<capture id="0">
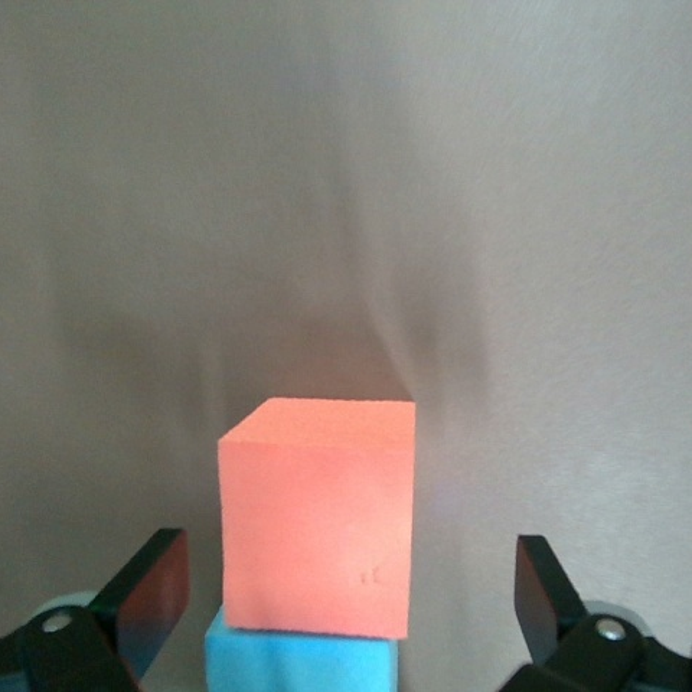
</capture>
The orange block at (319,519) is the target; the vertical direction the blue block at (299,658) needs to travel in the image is up.
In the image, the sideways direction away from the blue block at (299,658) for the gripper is right.
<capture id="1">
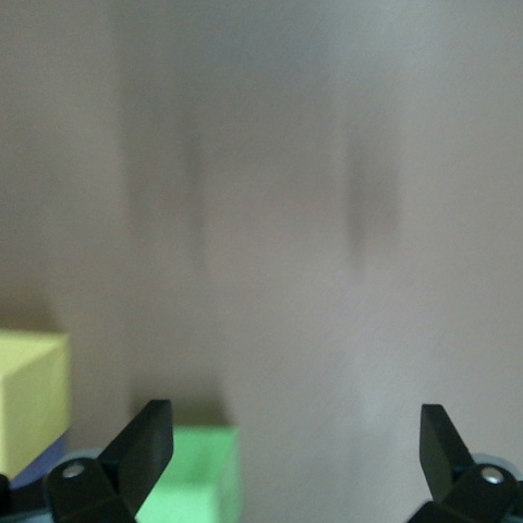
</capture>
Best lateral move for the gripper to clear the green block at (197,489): right.
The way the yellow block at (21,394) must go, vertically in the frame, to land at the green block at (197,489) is down.
